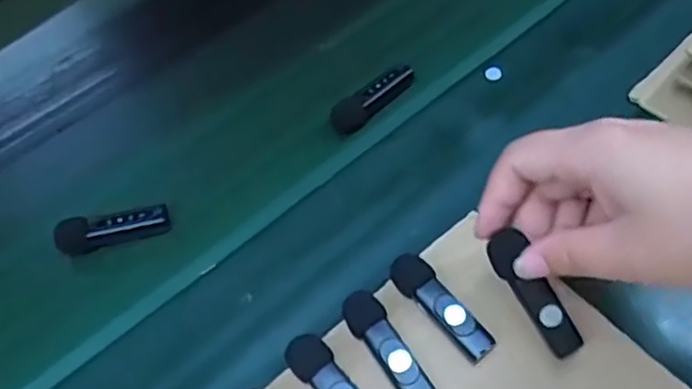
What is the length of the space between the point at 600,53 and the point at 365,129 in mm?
160

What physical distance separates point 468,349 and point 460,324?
0.013 meters

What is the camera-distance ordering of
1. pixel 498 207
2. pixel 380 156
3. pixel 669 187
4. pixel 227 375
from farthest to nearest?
pixel 380 156 → pixel 227 375 → pixel 498 207 → pixel 669 187

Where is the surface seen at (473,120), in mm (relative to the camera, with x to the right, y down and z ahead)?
(78, -46, 421)

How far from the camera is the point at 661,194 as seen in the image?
0.251 meters

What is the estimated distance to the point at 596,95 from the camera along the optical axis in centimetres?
41.8

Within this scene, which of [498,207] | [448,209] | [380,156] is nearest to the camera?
[498,207]

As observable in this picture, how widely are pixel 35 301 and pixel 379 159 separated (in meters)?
0.214

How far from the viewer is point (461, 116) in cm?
42.6

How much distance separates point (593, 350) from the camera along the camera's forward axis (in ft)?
1.104

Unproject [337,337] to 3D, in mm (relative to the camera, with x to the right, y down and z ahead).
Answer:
(-4, 71, 349)

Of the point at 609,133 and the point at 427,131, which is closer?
the point at 609,133

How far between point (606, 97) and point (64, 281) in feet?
1.116

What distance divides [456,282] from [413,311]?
2.6 cm

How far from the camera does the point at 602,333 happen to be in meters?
0.338

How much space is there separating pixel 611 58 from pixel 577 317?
0.185 meters

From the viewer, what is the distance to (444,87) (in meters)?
0.444

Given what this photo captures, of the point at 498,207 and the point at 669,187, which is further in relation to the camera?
the point at 498,207

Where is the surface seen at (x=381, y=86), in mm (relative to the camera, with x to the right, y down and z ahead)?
(23, -69, 439)

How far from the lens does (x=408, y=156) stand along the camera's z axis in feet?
1.361

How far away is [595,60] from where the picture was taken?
0.436 m

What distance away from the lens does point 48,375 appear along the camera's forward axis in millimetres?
367
